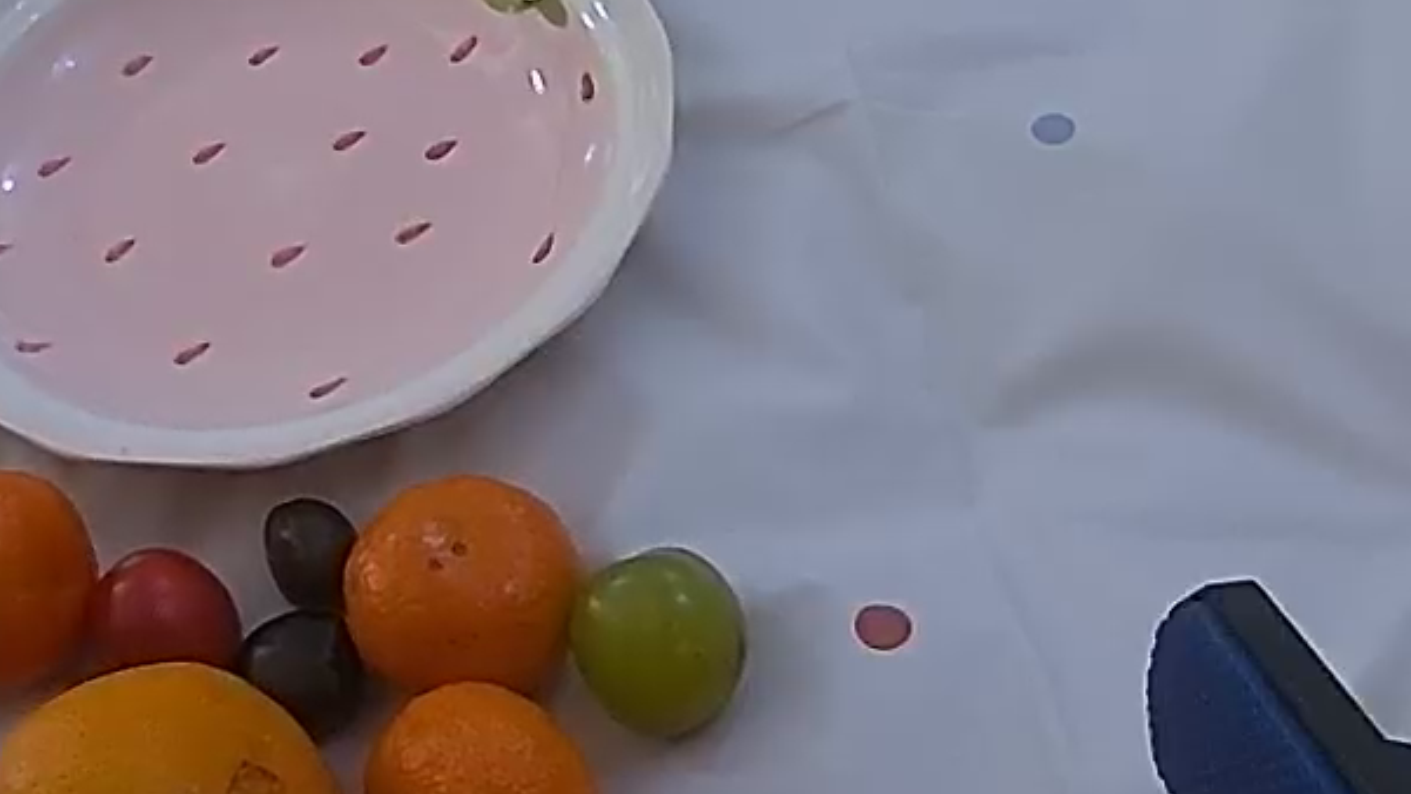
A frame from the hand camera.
The answer for where the pink strawberry-patterned plate at column 273, row 170 is vertically in the image relative to the green fruit at column 660, row 640 is up.
The green fruit at column 660, row 640, as compared with the pink strawberry-patterned plate at column 273, row 170, is found further to the right in the image.
versus the green fruit at column 660, row 640, the pink strawberry-patterned plate at column 273, row 170 in camera depth: farther
